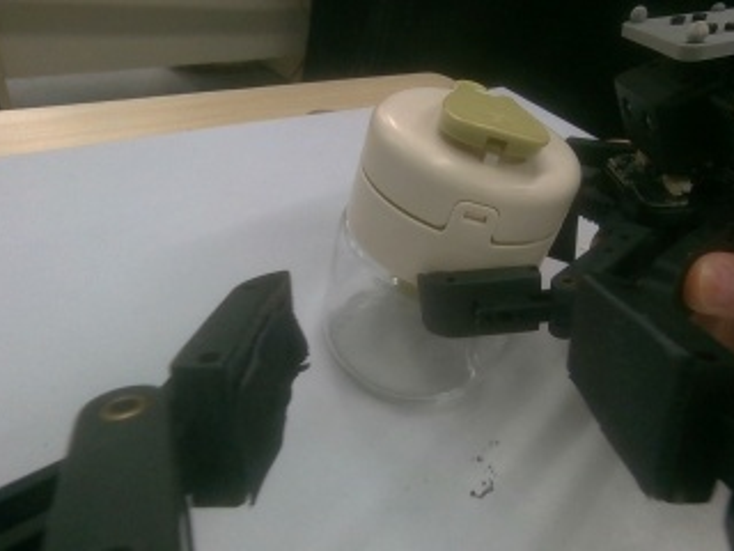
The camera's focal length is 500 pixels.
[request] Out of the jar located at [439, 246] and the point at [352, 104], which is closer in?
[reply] The jar located at [439, 246]
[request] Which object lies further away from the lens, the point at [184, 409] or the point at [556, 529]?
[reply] The point at [556, 529]
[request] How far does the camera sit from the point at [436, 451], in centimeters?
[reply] 21cm
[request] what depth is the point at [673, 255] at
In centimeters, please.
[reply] 15cm
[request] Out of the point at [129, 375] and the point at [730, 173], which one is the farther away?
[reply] The point at [129, 375]
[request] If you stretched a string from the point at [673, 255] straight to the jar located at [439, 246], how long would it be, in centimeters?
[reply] 7cm
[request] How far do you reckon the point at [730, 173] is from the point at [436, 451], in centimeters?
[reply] 15cm
